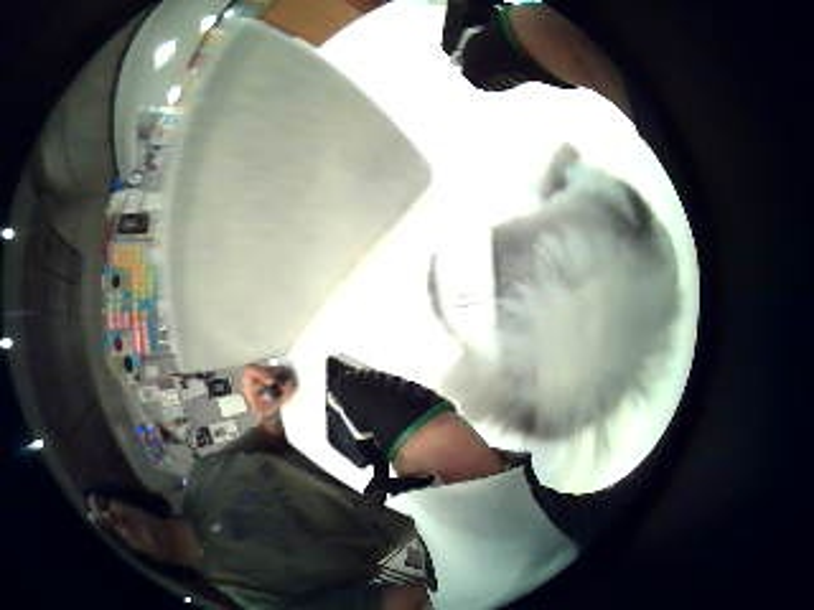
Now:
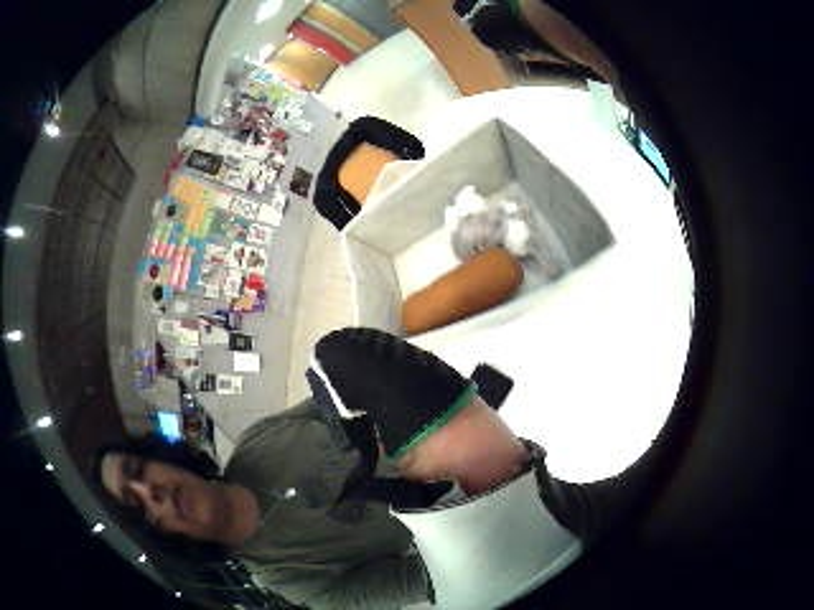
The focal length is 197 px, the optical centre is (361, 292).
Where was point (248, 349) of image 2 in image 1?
[228, 392]
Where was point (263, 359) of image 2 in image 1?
[246, 397]
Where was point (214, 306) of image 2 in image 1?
[181, 360]
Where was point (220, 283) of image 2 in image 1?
[178, 336]
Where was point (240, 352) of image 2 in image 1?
[222, 396]
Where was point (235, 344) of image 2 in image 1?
[214, 391]
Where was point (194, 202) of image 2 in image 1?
[133, 265]
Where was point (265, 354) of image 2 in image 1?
[246, 392]
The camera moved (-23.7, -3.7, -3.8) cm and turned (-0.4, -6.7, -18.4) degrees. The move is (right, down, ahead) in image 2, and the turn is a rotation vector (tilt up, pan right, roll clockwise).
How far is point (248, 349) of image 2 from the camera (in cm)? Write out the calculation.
Match in image 1: (228, 392)
Lens distortion: too large to triangulate
Depth ≈ 188.4 cm
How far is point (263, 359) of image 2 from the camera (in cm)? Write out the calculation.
Match in image 1: (246, 397)
Lens distortion: too large to triangulate
Depth ≈ 201.3 cm
